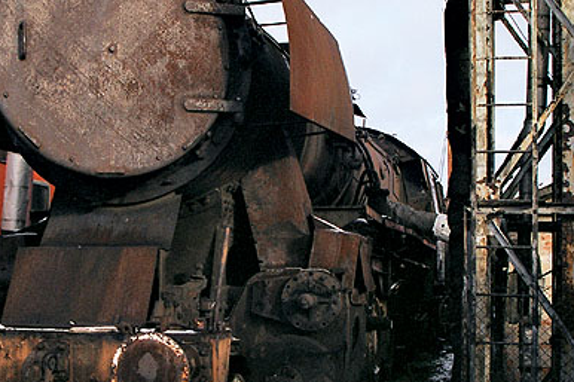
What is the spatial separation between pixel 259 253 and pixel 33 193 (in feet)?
20.8

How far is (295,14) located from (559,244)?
10.9ft

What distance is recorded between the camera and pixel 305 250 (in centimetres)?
565

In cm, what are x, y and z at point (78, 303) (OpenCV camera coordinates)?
(-119, 65, 493)

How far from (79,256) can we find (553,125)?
3.95 metres

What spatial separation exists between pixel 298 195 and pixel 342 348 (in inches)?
42.7

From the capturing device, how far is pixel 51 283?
504 cm

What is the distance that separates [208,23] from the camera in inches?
206

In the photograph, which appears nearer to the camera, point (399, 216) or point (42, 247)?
point (42, 247)

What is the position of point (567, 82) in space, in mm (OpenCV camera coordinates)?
(2080, -811, 6816)

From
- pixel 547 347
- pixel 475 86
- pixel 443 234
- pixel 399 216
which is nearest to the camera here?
pixel 475 86

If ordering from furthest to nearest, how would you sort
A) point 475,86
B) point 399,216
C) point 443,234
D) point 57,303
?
point 443,234 → point 399,216 → point 475,86 → point 57,303

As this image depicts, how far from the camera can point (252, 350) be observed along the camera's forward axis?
17.1 feet

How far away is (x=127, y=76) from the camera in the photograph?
529 cm

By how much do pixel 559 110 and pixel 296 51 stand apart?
2966mm

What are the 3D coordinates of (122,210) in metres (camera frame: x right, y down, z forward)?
(-1.02, 0.12, 5.40)

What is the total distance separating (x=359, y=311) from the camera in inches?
237

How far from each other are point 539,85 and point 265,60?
3.01 metres

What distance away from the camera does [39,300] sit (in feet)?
16.3

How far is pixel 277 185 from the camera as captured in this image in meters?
5.74

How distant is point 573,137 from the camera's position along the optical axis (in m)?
7.05

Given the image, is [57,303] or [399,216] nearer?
[57,303]

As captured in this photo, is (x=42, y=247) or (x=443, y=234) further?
(x=443, y=234)
